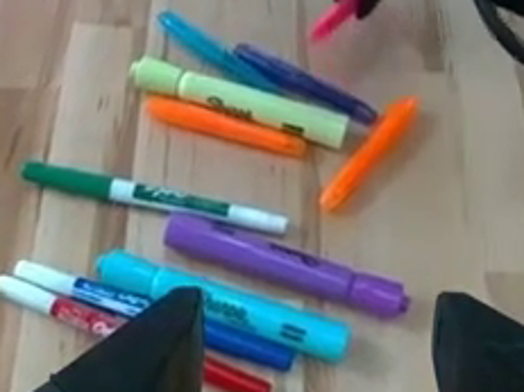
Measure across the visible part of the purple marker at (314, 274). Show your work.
Actual size ≈ 11.8 cm
Endpoints: (169, 226), (406, 305)
Size in the image = √((406 − 169)² + (305 − 226)²) = 250 px
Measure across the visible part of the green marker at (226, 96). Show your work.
Actual size ≈ 12.2 cm
Endpoints: (132, 67), (346, 134)
Size in the image = √((346 − 132)² + (134 − 67)²) = 224 px
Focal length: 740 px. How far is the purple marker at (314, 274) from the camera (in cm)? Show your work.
Distance from the camera = focal length × actual size / size in the image = 740 × 11.8 / 250 = 34.9 cm
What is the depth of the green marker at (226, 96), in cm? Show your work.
Distance from the camera = focal length × actual size / size in the image = 740 × 12.2 / 224 = 40.3 cm
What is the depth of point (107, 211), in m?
0.373
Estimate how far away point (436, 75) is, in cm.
43.3
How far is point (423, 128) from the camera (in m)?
0.414
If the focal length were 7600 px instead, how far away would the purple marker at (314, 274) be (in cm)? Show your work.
Distance from the camera = focal length × actual size / size in the image = 7600 × 11.8 / 250 = 358.7 cm
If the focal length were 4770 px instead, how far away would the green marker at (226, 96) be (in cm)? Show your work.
Distance from the camera = focal length × actual size / size in the image = 4770 × 12.2 / 224 = 259.8 cm
